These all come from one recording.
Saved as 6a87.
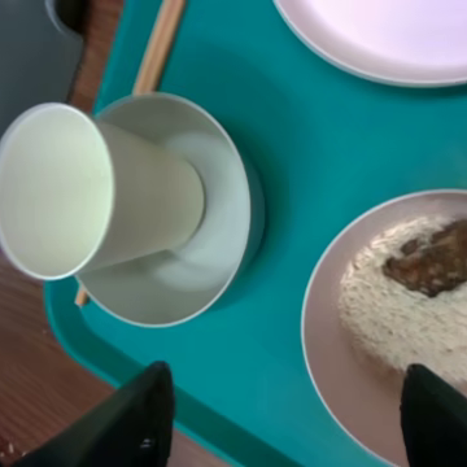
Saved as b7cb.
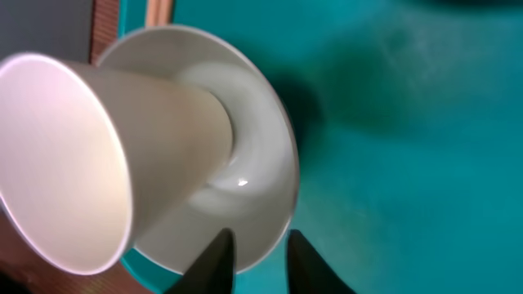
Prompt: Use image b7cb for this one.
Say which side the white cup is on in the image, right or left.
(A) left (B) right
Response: A

